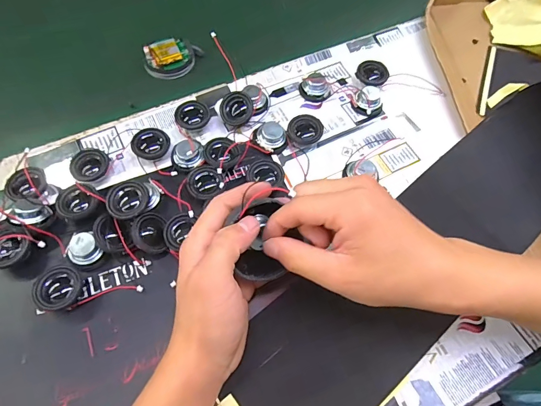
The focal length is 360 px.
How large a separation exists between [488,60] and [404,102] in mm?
133

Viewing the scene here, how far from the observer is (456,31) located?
46.4cm

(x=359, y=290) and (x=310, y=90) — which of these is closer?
(x=359, y=290)

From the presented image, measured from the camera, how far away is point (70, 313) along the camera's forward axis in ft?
0.96

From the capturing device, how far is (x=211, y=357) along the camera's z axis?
0.23 meters

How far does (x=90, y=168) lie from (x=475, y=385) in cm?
38.5

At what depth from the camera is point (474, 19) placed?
0.47 metres

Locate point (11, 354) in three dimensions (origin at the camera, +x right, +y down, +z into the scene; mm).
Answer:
(-201, 118, 281)

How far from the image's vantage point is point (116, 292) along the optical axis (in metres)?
0.31

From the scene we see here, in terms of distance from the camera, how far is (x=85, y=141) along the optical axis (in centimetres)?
37.4

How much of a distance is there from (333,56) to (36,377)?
0.43 meters

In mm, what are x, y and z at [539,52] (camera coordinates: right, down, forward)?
(327, -184, 440)

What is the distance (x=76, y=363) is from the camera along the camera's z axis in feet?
0.92

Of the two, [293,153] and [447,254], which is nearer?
[447,254]

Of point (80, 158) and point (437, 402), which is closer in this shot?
point (437, 402)

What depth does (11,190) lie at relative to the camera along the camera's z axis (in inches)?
12.97

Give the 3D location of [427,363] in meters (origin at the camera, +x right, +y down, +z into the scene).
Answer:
(0.126, 0.128, 0.290)

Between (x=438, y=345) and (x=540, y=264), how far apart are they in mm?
102

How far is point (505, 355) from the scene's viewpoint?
29.4cm

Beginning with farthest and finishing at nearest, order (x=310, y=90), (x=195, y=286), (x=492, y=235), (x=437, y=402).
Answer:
(x=310, y=90), (x=492, y=235), (x=437, y=402), (x=195, y=286)

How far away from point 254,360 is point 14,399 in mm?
179

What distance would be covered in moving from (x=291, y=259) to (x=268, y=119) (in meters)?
0.20

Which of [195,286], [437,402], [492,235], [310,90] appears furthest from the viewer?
[310,90]
